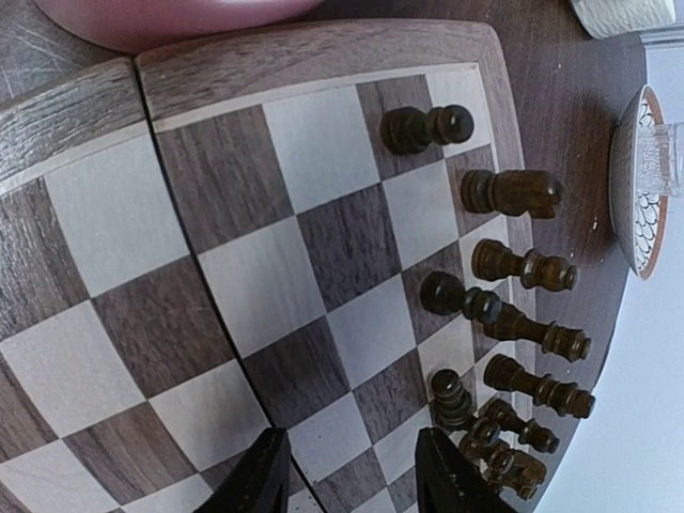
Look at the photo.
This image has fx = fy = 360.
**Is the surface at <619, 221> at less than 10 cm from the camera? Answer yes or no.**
No

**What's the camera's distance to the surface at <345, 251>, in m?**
About 0.106 m.

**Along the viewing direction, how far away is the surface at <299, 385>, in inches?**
The camera is 4.1 in from the surface at <299, 385>.

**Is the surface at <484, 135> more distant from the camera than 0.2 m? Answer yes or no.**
No

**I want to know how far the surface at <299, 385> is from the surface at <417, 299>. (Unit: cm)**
About 5.0 cm apart.

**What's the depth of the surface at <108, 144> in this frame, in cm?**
Looks like 6.8 cm.

